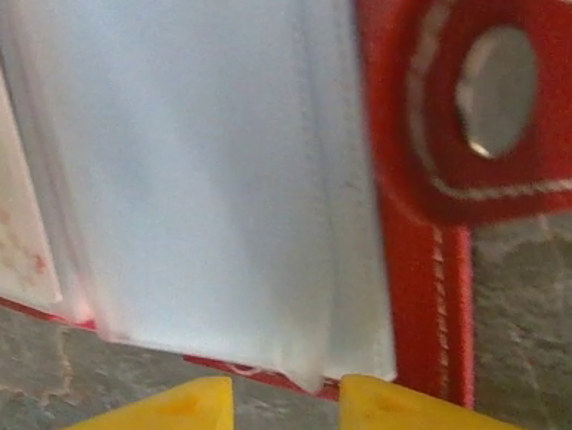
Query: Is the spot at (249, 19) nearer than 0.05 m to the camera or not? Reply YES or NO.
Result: NO
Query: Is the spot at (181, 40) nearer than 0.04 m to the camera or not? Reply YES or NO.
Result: NO
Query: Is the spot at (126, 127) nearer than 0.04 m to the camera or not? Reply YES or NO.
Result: NO
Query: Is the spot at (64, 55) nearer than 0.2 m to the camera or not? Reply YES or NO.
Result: YES
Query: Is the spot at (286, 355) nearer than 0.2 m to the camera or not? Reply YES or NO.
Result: YES
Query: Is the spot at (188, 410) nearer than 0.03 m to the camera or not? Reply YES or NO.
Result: NO
